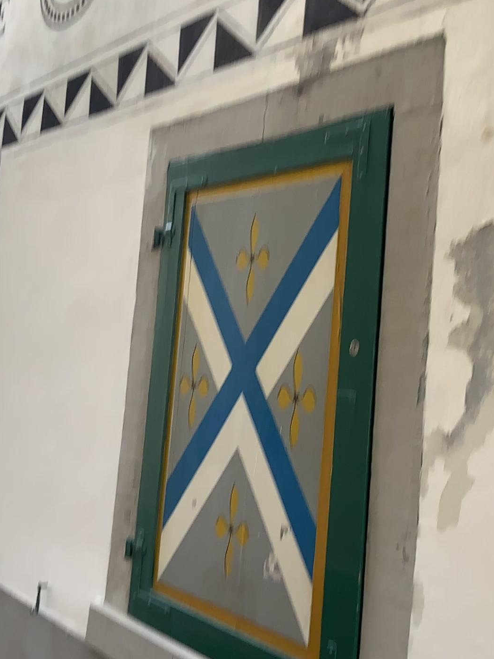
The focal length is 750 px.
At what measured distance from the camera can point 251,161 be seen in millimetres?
2277

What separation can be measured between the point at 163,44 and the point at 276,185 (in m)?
0.88

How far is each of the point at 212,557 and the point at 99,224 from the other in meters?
1.35

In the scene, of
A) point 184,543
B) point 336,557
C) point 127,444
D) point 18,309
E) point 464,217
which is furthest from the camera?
point 18,309

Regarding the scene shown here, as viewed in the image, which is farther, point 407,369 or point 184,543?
point 184,543

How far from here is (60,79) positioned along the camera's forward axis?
331cm

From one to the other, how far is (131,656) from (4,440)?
1292mm

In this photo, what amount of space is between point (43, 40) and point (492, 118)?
8.46 ft

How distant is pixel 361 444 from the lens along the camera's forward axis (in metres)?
1.83

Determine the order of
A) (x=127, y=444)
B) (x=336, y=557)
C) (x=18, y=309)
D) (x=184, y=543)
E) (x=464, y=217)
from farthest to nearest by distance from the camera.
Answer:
(x=18, y=309), (x=127, y=444), (x=184, y=543), (x=336, y=557), (x=464, y=217)

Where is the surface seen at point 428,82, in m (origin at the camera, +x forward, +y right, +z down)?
(1.79, 0.44, -0.59)

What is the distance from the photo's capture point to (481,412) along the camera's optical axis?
1604mm

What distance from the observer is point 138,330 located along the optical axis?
2635 millimetres

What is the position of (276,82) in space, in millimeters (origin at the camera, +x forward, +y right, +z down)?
(2217, 87, -730)

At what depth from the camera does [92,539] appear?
106 inches

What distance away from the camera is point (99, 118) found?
2.99m

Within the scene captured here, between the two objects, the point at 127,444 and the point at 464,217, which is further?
the point at 127,444

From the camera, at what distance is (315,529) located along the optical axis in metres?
1.91

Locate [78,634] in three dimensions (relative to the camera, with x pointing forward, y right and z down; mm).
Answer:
(2623, -580, 1051)

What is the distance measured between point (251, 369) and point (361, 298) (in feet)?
1.44

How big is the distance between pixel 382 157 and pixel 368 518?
89 cm

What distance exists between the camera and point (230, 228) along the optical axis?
7.63 feet
